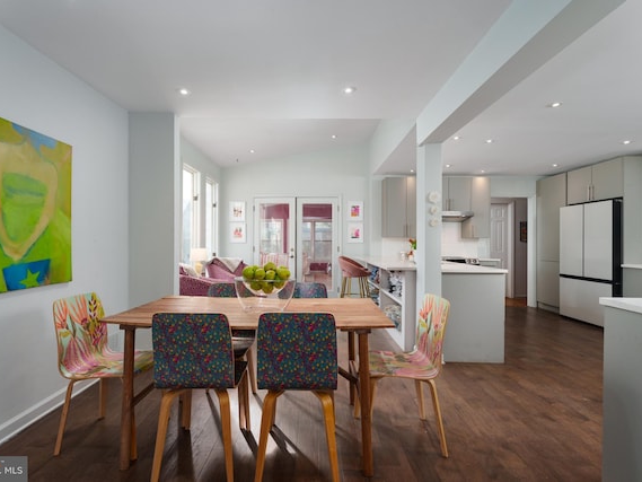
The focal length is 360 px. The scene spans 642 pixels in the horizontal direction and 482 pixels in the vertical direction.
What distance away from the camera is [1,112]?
200 cm

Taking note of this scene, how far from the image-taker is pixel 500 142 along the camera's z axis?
4369mm

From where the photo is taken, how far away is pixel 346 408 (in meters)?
2.52

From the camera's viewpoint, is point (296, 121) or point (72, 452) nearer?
point (72, 452)

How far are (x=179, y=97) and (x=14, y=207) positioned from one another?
1.52 metres

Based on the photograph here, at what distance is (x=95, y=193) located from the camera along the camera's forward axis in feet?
9.42

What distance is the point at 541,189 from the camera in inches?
248

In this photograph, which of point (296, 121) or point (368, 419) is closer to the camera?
point (368, 419)

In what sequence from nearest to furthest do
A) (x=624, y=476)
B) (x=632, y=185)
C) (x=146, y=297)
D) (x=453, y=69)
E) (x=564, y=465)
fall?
(x=624, y=476), (x=564, y=465), (x=453, y=69), (x=146, y=297), (x=632, y=185)

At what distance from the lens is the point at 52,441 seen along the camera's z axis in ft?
6.66

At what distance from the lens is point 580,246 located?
17.2ft

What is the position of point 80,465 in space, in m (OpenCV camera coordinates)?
(-1.24, 1.16, 1.82)

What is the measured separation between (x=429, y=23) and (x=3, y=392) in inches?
127

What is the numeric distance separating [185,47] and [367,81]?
1.31m

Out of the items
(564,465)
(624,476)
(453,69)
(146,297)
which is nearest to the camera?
(624,476)

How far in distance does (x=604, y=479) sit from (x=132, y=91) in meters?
3.80

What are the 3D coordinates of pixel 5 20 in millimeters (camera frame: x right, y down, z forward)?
(-1765, -1228, 1951)

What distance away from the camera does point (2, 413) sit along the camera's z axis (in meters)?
2.03

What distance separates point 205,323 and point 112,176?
2.20m

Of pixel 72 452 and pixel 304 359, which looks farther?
pixel 72 452

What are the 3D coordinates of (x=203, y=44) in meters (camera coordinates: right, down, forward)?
(-0.73, -1.21, 2.19)

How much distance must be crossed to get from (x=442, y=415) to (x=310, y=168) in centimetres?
530

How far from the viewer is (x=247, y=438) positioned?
2.10 meters
